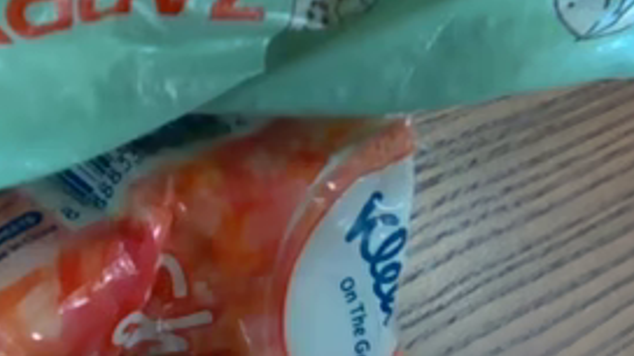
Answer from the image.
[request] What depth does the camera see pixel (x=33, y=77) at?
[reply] About 63 mm.
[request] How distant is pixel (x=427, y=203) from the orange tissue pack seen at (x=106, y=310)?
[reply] Roughly 81 mm.
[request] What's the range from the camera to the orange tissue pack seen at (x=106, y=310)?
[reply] About 83 mm from the camera.
